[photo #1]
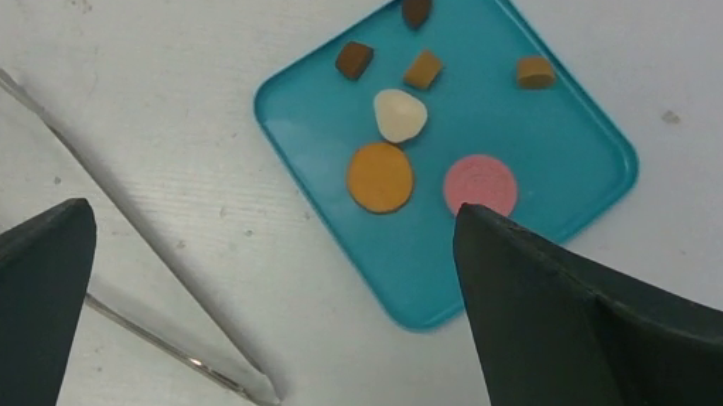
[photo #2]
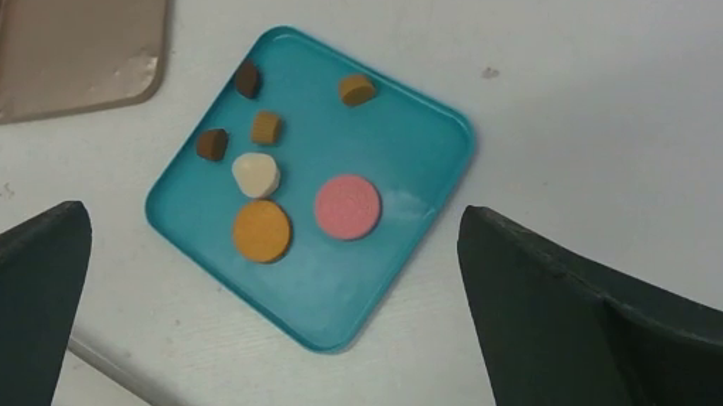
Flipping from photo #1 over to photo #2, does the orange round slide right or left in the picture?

left

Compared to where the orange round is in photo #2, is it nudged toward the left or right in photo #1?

right

